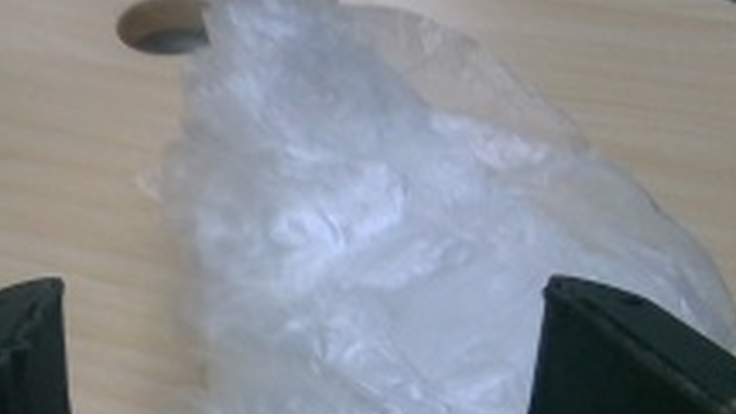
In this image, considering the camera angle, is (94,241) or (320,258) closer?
(320,258)

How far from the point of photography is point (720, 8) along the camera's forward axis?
371mm

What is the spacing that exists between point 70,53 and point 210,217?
159 mm

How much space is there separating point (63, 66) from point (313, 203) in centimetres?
17.0

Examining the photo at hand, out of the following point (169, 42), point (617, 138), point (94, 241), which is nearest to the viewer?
point (94, 241)

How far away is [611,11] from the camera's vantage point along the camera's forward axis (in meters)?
0.363

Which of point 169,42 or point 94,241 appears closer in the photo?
point 94,241

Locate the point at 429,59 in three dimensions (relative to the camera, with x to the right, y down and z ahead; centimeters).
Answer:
(1.5, -3.9, 20.9)

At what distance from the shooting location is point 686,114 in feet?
1.031

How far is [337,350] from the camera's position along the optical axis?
0.175m

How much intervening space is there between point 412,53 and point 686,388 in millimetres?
147

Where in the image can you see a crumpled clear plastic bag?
(398,309)

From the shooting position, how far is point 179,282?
0.229 meters

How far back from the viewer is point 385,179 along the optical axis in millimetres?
193

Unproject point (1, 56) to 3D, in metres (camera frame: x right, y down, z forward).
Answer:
(-0.157, -0.066, 0.303)

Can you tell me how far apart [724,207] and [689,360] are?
0.218 meters

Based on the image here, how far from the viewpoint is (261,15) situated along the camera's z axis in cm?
19.7

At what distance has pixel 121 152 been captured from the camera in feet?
0.881
